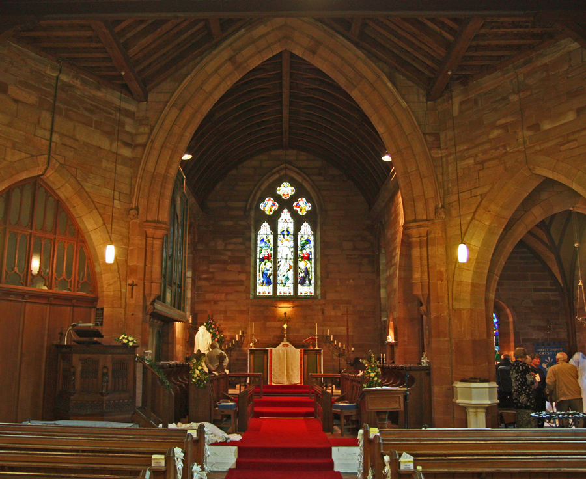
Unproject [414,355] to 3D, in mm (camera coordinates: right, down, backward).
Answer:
(2312, 2200, -10734)

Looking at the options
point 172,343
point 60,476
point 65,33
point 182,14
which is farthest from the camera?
point 172,343

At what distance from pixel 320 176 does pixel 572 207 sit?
8.59 m

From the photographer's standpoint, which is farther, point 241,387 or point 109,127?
point 241,387

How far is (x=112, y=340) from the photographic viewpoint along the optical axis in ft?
26.9

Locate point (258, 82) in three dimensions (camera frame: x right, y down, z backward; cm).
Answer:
(-73, -329, -1180)

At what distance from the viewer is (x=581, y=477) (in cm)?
381

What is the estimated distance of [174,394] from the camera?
8.22 meters

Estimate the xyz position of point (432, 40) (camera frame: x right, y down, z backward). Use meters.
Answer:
(2.00, -2.86, -8.08)

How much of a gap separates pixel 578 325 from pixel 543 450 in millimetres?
10055

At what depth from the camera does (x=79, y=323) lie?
803cm

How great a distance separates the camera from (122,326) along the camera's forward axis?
8297mm

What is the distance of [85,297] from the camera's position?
830 cm

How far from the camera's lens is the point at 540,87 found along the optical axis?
7602mm

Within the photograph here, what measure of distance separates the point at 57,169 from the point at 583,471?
7.20 meters

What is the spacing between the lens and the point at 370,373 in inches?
319

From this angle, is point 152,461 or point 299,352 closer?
point 152,461

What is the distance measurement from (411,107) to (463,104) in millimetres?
856

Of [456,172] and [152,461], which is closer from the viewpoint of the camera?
[152,461]

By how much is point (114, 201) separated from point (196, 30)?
296 centimetres

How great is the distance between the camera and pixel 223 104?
1190 cm

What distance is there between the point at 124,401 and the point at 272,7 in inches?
195

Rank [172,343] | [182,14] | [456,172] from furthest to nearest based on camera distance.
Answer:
[172,343], [456,172], [182,14]
